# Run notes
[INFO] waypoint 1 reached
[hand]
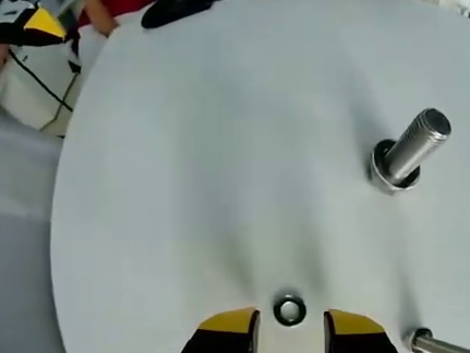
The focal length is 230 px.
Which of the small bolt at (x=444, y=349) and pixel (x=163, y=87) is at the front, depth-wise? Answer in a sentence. Measured from the camera, the closer of the small bolt at (x=444, y=349) and pixel (x=163, y=87) is the small bolt at (x=444, y=349).
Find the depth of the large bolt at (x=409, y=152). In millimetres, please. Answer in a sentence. In this image, the depth of the large bolt at (x=409, y=152) is roughly 97 millimeters.
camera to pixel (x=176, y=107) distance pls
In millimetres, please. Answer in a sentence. The image puts pixel (x=176, y=107) at a depth of 197 millimeters.
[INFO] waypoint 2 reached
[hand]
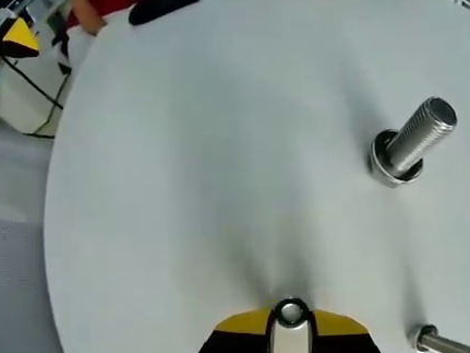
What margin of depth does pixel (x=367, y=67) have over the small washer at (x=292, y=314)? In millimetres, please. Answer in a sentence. Behind the small washer at (x=292, y=314), at a greater camera distance, sits pixel (x=367, y=67), by 58 millimeters.
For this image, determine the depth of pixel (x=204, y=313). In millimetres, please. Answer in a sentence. From the viewpoint of this photo, pixel (x=204, y=313) is 121 millimeters away.
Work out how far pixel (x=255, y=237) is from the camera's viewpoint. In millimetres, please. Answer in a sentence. Measured from the camera, pixel (x=255, y=237) is 131 millimeters away.
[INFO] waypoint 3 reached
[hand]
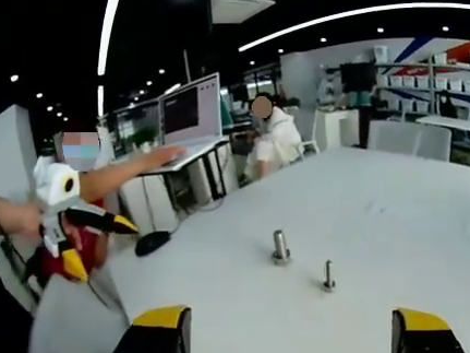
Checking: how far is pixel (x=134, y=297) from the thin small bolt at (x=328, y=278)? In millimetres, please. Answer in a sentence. The estimated distance from the thin small bolt at (x=328, y=278) to pixel (x=134, y=297) is 380 millimeters.
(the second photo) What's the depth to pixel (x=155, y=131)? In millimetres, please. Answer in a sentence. Relative to the camera, pixel (x=155, y=131) sits at a depth of 176 millimeters.
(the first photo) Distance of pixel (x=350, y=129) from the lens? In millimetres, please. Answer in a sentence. Relative to the camera, pixel (x=350, y=129) sits at a depth of 157 millimeters.
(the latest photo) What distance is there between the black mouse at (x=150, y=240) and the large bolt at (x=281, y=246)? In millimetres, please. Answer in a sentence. The distance separating the black mouse at (x=150, y=240) and the large bolt at (x=281, y=246) is roughly 359 millimeters.
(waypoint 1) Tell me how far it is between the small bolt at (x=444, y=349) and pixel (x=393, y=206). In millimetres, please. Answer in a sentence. Between the small bolt at (x=444, y=349) and pixel (x=393, y=206), the distance is 101 millimeters.
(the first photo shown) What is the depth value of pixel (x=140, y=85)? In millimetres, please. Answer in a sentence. The depth at pixel (x=140, y=85) is 225 millimeters.
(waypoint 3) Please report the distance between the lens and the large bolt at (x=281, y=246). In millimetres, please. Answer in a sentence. The large bolt at (x=281, y=246) appears at a camera distance of 399 millimeters.
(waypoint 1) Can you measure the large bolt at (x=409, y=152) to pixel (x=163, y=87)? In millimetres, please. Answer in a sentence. The distance of the large bolt at (x=409, y=152) from pixel (x=163, y=87) is about 213 millimeters.
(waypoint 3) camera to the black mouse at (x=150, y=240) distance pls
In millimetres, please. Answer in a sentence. In camera coordinates, the black mouse at (x=150, y=240) has a depth of 572 millimeters.
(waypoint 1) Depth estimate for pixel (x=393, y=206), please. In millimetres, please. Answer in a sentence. The z-distance from the camera to pixel (x=393, y=206) is 128 millimeters.
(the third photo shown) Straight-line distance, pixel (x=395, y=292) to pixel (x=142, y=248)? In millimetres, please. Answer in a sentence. In the real scene, pixel (x=395, y=292) and pixel (x=142, y=248) are separated by 571 millimeters, point to point.
